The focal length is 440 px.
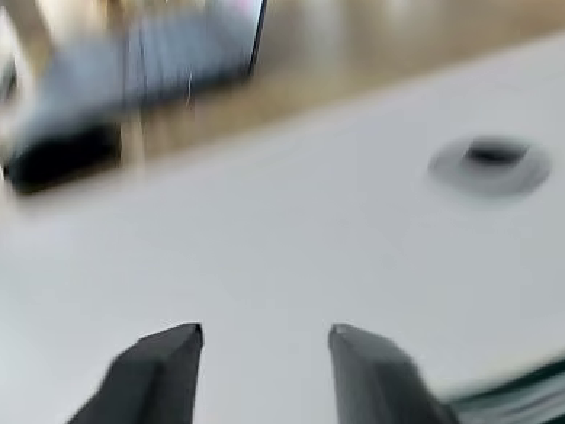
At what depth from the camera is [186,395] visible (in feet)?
0.259

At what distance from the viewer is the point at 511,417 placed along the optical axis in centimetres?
15.8

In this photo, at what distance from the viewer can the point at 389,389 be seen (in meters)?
0.067

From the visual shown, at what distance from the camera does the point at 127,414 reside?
2.33 inches
